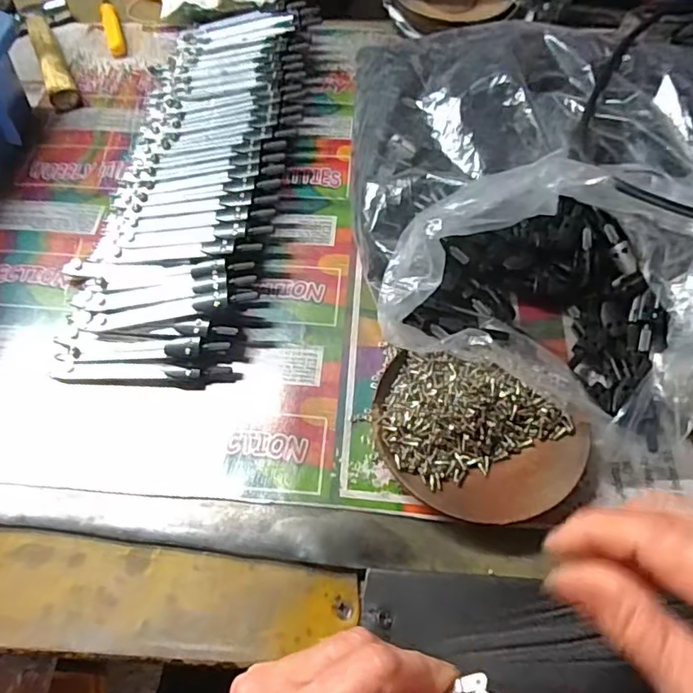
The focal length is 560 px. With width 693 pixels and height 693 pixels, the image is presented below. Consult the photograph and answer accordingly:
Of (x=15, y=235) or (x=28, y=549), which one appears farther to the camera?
(x=15, y=235)

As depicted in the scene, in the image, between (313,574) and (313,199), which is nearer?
(313,574)

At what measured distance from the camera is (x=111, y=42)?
0.506 meters

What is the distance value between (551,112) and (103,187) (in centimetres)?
33.2

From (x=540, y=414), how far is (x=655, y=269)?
11.9cm

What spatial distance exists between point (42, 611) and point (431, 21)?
1.790ft

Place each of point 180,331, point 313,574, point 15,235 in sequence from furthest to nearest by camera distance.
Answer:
1. point 15,235
2. point 180,331
3. point 313,574

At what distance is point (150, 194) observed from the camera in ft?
1.323

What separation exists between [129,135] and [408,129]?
23.1cm

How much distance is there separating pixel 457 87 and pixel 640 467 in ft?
0.908

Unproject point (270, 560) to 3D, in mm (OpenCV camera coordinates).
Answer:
(-40, 112, 289)

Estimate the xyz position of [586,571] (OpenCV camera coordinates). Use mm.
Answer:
(85, 80, 203)

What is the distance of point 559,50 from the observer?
415mm

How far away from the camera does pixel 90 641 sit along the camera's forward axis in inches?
10.63

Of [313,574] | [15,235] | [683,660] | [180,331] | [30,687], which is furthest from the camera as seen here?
[30,687]

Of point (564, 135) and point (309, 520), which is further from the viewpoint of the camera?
point (564, 135)

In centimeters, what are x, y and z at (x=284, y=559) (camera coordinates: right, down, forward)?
(-3.2, 11.0, 28.8)

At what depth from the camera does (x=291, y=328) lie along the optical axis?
1.204 ft

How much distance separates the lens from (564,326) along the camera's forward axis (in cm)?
36.8

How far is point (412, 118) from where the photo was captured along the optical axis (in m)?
0.399

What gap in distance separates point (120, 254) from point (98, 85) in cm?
22.2

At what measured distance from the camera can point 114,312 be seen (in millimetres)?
352

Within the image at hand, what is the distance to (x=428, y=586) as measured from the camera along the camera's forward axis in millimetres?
279
